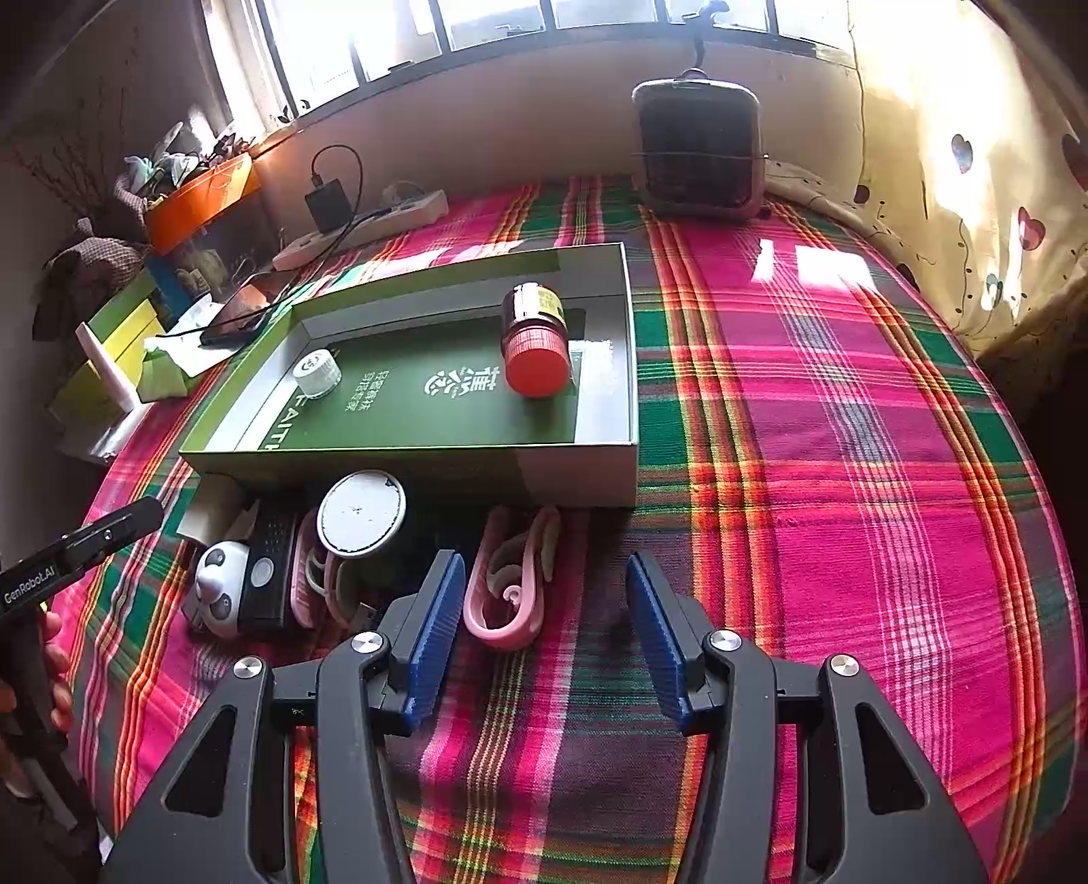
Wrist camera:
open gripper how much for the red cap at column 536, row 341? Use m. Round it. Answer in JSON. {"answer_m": 0.03}
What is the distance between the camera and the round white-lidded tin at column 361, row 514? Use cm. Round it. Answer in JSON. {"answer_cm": 13}
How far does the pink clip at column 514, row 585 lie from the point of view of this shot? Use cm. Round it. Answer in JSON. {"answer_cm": 13}
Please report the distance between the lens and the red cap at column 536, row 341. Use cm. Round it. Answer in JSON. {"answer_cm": 17}
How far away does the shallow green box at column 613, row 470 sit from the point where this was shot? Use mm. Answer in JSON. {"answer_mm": 132}
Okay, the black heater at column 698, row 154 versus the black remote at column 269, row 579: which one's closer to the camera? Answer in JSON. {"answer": "black remote"}
